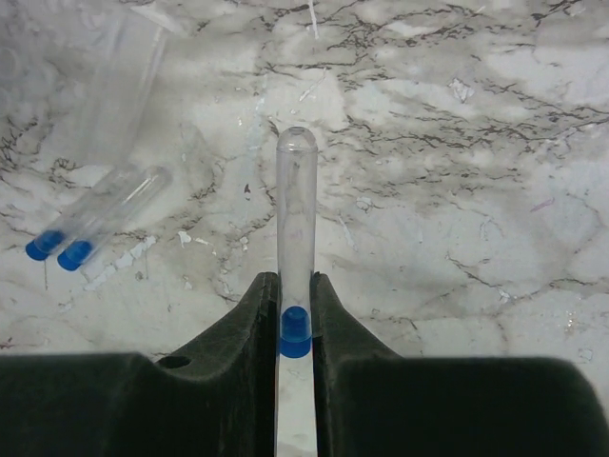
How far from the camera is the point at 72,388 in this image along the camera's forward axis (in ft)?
0.106

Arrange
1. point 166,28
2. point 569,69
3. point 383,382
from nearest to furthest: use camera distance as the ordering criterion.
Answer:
1. point 383,382
2. point 569,69
3. point 166,28

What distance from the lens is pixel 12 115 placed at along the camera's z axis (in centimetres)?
24.1

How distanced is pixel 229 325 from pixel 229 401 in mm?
44

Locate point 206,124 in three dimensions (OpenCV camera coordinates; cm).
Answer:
(-5.1, -5.5, 21.7)

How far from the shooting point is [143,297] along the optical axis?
0.243m

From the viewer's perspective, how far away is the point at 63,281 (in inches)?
9.98

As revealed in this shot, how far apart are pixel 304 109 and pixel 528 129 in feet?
0.345

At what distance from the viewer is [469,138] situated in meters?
0.191

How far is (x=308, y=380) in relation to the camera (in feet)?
0.757

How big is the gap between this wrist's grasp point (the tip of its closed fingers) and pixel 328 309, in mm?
45

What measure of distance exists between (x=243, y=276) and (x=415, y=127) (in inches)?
4.67

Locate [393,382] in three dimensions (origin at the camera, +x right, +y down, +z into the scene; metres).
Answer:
(0.007, 0.012, 0.032)

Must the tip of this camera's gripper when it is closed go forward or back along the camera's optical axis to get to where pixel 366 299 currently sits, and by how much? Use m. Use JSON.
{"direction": "forward", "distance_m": 0.066}

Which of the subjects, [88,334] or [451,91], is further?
[88,334]

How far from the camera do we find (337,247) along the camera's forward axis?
0.701 ft

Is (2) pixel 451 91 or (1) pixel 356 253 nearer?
(2) pixel 451 91

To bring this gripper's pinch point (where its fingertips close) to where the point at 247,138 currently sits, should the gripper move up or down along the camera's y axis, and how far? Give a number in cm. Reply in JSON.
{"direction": "up", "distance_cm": 6.6}

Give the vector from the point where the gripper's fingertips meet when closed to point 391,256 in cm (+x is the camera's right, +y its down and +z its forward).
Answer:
(4.7, -0.5, 5.9)

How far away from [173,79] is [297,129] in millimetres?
72

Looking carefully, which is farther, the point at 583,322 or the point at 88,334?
the point at 88,334

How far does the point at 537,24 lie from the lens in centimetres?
17.8

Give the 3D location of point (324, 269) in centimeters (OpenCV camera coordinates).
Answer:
(1.1, 2.2, 21.7)

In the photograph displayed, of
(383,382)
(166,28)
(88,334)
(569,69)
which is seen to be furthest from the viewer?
(88,334)

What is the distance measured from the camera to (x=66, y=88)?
23.1 centimetres

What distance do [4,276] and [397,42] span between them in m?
0.271

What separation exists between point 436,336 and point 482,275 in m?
0.039
